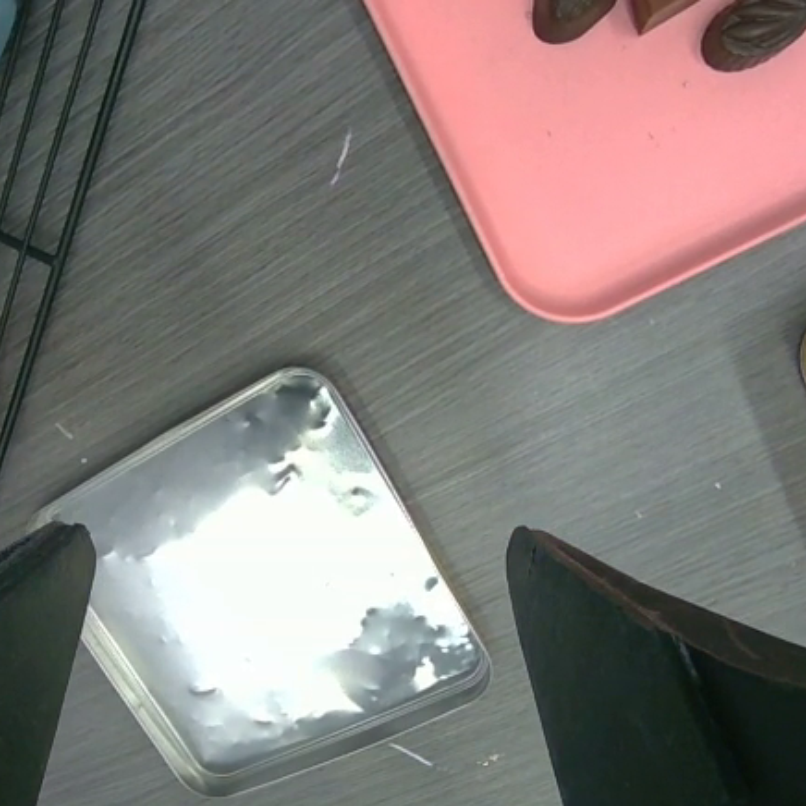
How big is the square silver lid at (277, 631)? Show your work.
Physical size: about 19.4 cm
Edges: (164, 432), (347, 753)
Size in pixels = sqrt((347 - 164)^2 + (753 - 432)^2) = 369 px
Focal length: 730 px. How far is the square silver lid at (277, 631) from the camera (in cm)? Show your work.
Depth = focal length * physical size / size in pixels = 730 * 19.4 / 369 = 38.4 cm
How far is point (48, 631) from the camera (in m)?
0.125
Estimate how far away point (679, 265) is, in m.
0.290
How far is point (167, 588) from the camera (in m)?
0.376
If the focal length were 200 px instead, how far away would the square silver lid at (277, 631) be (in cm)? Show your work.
Depth = focal length * physical size / size in pixels = 200 * 19.4 / 369 = 10.5 cm
